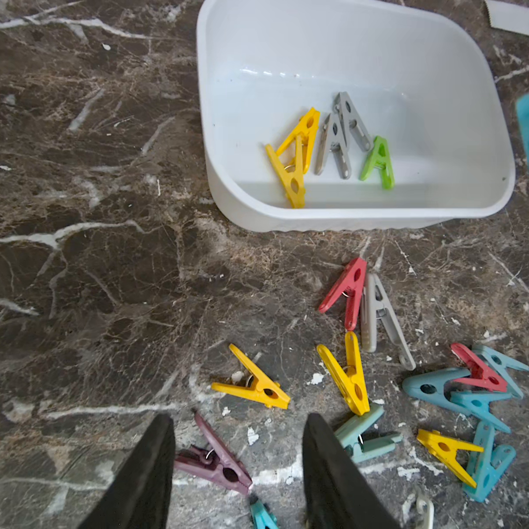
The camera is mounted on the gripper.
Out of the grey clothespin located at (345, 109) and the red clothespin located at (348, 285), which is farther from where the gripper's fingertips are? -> The grey clothespin
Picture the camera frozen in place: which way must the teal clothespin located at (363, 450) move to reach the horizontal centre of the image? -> Left
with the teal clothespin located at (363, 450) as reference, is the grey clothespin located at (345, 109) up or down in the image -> Up
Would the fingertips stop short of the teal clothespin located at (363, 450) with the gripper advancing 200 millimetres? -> No
